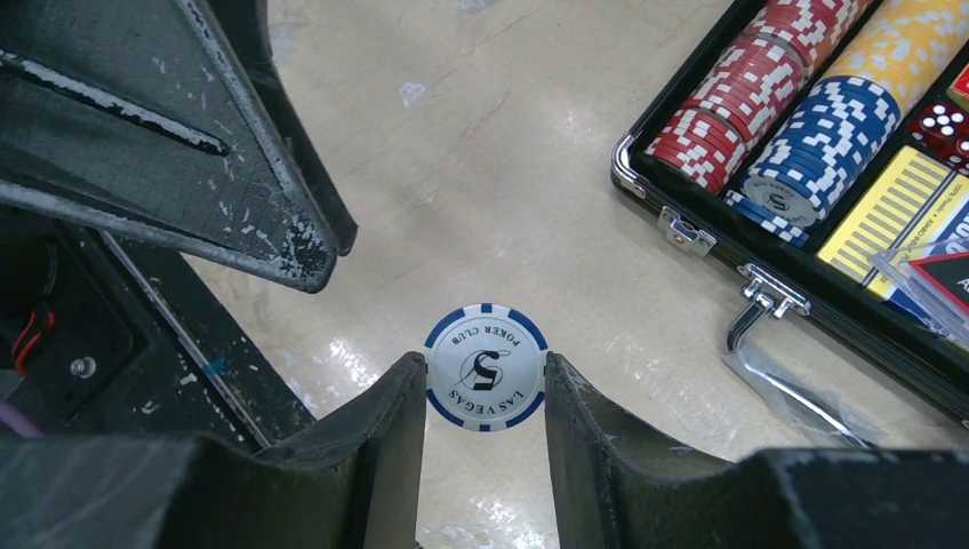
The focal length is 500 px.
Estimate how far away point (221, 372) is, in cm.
30.6
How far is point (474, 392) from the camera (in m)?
0.151
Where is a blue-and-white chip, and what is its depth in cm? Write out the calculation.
Location: (486, 348)
Opposite edges: (486, 303), (486, 430)
Size in the image = 430 - 303 = 127 px
Physical size ≈ 4.0 cm
Depth = focal length * physical size / size in the image = 500 * 4.0 / 127 = 15.7 cm
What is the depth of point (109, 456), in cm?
3.3
